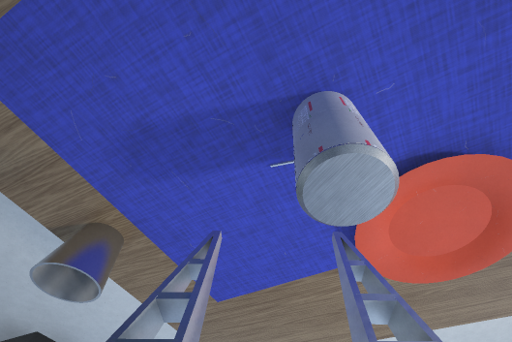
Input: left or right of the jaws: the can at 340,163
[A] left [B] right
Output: [B]
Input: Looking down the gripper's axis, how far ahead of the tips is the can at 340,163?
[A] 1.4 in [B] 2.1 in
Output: [B]
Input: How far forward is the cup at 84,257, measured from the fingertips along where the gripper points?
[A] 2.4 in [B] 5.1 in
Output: [B]
